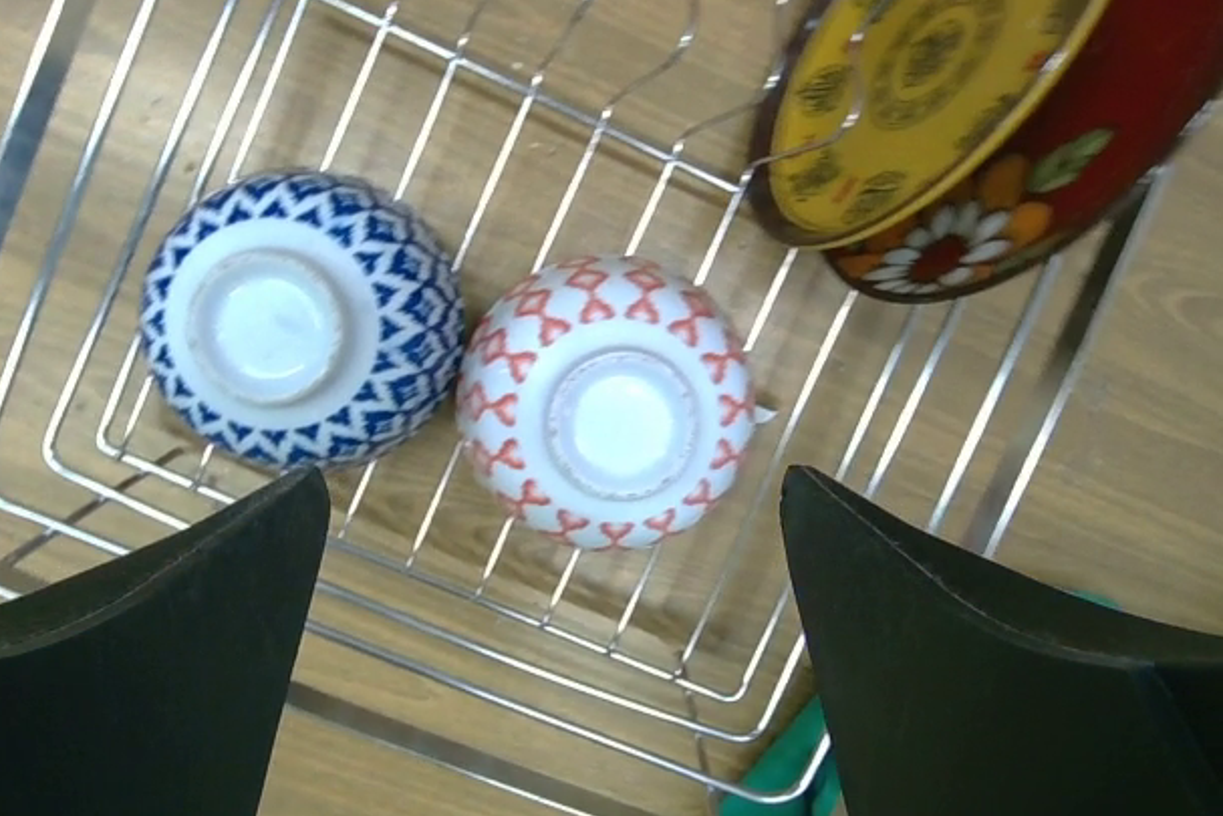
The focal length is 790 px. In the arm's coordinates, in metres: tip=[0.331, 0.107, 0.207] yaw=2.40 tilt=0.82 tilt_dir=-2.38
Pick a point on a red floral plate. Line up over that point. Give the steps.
Red floral plate: at (1099, 111)
Going straight down, the gripper lands at: (541, 423)
Gap right in the picture ≈ 0.158 m
Gap up in the picture ≈ 0.091 m
Picture right, in the arm's axes = (cos(yaw), sin(yaw)) = (cos(2.40), sin(2.40)) = (-0.737, 0.675)
Picture up, in the arm's axes = (-sin(yaw), cos(yaw)) = (-0.675, -0.737)
Move = gap right · picture right + gap up · picture up = 0.158 · (-0.737, 0.675) + 0.091 · (-0.675, -0.737) = (-0.178, 0.040) m
New position = tip + move = (0.331, 0.107) + (-0.178, 0.040) = (0.153, 0.147) m
Length of the move = √((-0.178)² + 0.040²) = 0.182 m
Lined up to begin with (within 0.02 m)? 0.182 ≥ 0.02, so no
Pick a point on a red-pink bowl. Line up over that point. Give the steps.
Red-pink bowl: at (609, 401)
Going straight down, the gripper lands at: (541, 423)
Gap right in the picture ≈ 0.022 m
Gap up in the picture ≈ 0.008 m
Picture right, in the arm's axes = (cos(yaw), sin(yaw)) = (cos(2.40), sin(2.40)) = (-0.737, 0.675)
Picture up, in the arm's axes = (-sin(yaw), cos(yaw)) = (-0.675, -0.737)
Move = gap right · picture right + gap up · picture up = 0.022 · (-0.737, 0.675) + 0.008 · (-0.675, -0.737) = (-0.022, 0.009) m
New position = tip + move = (0.331, 0.107) + (-0.022, 0.009) = (0.309, 0.116) m
Length of the move = √((-0.022)² + 0.009²) = 0.024 m
Lined up to begin with (within 0.02 m)? 0.024 ≥ 0.02, so no
